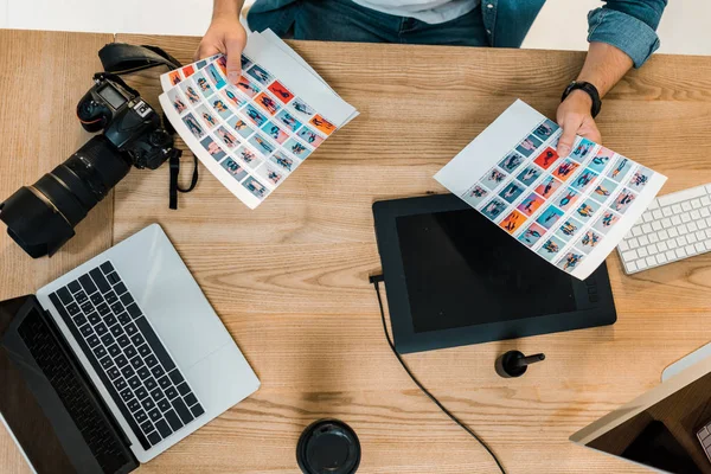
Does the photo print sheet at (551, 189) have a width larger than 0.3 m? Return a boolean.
false

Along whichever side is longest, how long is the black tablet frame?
0.38 m

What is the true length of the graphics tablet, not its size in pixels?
0.38 m

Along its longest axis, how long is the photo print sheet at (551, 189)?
0.29 m

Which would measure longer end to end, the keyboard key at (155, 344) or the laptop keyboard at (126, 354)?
the laptop keyboard

